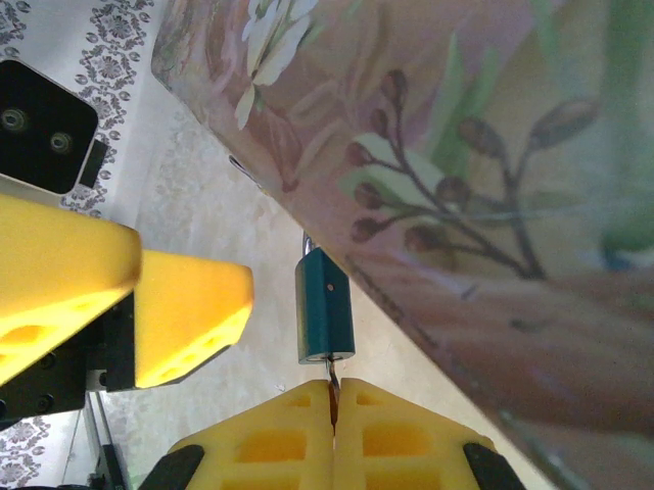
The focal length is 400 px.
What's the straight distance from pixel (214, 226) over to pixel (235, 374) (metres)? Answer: around 0.12 metres
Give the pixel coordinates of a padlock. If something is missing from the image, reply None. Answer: (325, 306)
